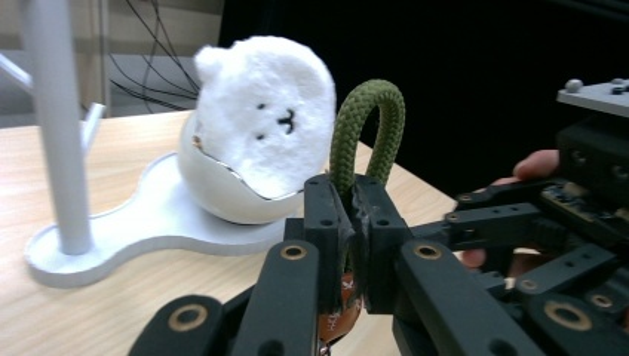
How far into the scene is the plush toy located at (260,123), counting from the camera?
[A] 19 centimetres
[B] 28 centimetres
B

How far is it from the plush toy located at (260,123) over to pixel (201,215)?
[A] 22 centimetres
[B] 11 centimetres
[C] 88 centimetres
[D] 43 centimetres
B

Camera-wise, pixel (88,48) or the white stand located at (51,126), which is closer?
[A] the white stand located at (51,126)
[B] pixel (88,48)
A

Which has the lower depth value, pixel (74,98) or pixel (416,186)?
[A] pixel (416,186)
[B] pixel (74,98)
B

